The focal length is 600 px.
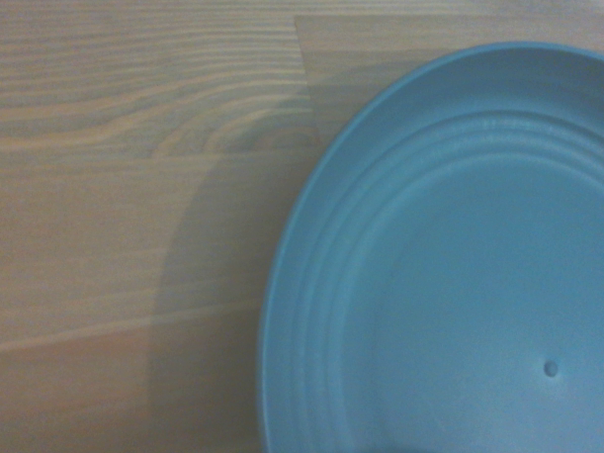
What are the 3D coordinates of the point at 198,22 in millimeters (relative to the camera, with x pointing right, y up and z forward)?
(-32, 63, 186)

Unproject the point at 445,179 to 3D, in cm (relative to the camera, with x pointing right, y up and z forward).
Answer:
(4.4, 1.4, 18.5)

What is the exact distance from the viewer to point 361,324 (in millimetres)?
166

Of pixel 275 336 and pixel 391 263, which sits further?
pixel 391 263

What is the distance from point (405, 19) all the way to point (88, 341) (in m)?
0.147

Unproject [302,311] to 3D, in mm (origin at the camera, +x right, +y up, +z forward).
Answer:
(0, -22, 159)

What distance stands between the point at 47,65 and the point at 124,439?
4.05 inches

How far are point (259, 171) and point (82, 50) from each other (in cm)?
6.0

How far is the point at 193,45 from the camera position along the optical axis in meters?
0.183

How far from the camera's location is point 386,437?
0.160 m

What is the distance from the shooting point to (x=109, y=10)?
0.178 m

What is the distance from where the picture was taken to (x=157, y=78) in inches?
6.97

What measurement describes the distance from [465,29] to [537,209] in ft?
0.234

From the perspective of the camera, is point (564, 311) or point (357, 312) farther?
point (564, 311)

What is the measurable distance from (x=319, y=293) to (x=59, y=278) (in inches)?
2.67

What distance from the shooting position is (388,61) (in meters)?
0.204

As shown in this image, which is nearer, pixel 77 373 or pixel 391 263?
pixel 77 373

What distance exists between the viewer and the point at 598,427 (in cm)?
17.8

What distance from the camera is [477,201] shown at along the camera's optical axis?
18.8 centimetres

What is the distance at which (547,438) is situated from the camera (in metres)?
0.173

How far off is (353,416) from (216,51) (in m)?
0.114
